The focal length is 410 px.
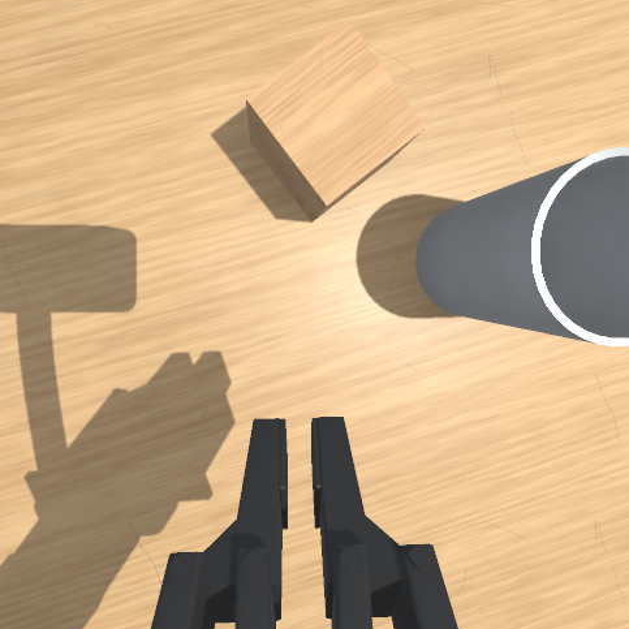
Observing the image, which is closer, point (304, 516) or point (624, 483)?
point (304, 516)

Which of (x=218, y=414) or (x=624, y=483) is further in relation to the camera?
(x=624, y=483)

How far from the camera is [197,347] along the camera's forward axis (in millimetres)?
239

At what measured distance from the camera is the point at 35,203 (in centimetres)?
22.1

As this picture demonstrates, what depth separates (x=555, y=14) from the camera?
24.7 centimetres

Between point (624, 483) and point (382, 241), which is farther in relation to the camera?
point (624, 483)

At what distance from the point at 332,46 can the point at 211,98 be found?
8.3cm

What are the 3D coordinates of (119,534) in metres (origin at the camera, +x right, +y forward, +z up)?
(-0.116, 0.244, -0.131)

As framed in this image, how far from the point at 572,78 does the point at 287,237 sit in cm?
20.1

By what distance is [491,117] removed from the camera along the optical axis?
0.815 ft

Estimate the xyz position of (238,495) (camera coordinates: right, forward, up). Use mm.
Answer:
(-46, 251, -110)

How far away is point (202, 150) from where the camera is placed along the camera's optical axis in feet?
0.75

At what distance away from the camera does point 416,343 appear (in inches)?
10.06

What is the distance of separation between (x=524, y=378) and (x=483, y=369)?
2.8 cm

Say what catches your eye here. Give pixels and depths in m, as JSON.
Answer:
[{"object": "mug", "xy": [578, 253], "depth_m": 0.211}, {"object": "cube", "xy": [330, 120], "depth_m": 0.180}]

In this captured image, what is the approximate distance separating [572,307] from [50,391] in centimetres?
28.0

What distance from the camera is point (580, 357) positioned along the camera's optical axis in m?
0.27

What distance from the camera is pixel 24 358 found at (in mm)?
228
